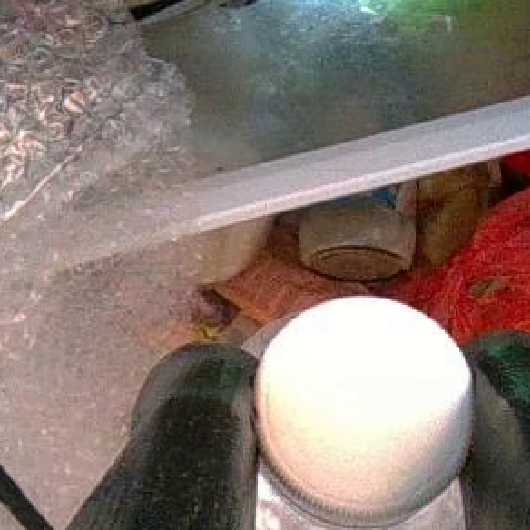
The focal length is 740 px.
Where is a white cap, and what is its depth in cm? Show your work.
Location: (362, 383)
Edges: (363, 298), (363, 525)
Apparent size = 525 - 298 = 227 px
Physical size ≈ 2.7 cm
Depth = focal length · physical size / apparent size = 740 · 2.7 / 227 = 8.8 cm
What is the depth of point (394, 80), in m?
0.423
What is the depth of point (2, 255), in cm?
25.2
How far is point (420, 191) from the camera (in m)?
0.503
